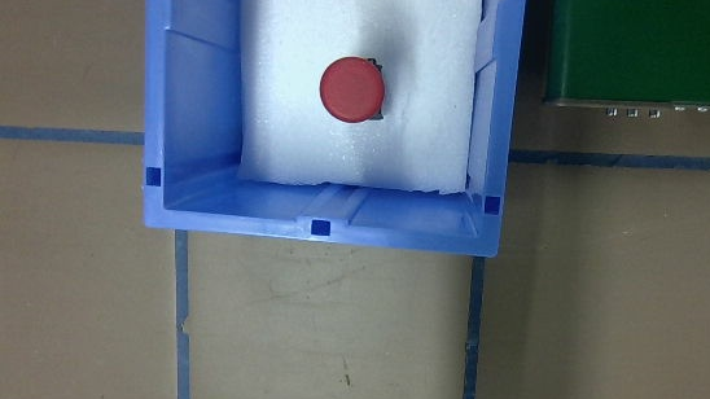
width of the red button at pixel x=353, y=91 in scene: 0.04 m.
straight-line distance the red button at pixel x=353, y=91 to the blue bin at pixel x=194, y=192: 0.12 m.
